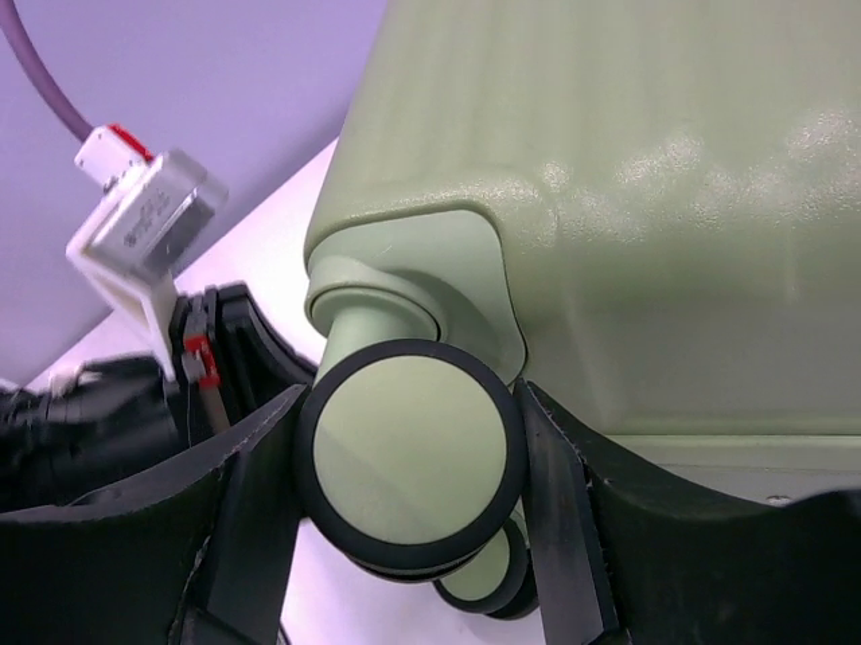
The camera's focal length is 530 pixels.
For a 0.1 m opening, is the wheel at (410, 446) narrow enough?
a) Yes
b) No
a
